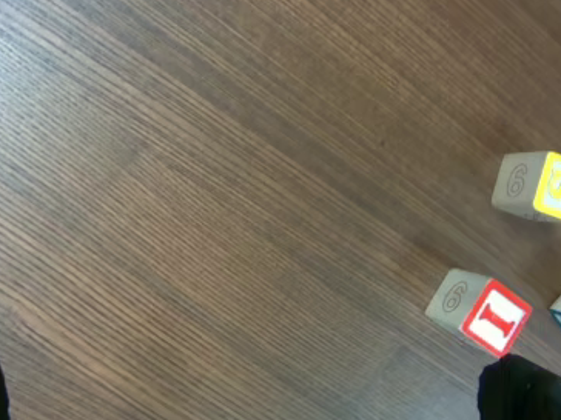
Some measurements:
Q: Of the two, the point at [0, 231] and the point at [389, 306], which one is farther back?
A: point at [389, 306]
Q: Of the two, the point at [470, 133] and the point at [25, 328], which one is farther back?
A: point at [470, 133]
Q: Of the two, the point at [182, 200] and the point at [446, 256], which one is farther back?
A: point at [446, 256]
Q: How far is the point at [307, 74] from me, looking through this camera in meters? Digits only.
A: 0.244
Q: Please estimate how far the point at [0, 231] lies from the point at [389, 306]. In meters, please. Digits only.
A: 0.189
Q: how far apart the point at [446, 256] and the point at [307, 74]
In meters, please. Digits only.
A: 0.120
